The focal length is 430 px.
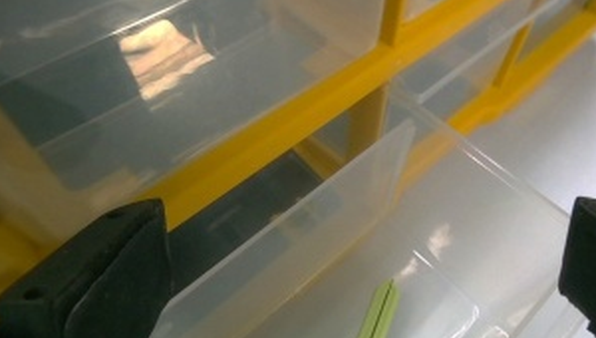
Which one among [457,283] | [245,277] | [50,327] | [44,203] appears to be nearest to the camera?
[50,327]

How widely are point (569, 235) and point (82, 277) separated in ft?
0.295

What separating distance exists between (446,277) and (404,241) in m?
0.028

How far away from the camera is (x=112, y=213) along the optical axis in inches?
3.32

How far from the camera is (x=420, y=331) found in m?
0.201

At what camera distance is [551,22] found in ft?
0.930

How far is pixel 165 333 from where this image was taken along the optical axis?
12.4 centimetres

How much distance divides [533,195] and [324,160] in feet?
0.351

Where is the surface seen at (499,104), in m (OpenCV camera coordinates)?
(0.125, -0.040, 0.261)

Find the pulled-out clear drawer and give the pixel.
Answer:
(416, 279)

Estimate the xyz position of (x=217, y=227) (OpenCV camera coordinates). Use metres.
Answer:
(-0.041, 0.030, 0.223)

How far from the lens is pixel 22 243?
8.9 cm

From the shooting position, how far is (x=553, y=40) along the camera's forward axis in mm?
291

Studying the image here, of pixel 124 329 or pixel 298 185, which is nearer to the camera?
pixel 124 329

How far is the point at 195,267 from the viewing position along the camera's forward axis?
21.1 centimetres

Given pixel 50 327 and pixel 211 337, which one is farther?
pixel 211 337

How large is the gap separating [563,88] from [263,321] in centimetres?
26.1

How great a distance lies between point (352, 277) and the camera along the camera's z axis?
217 mm
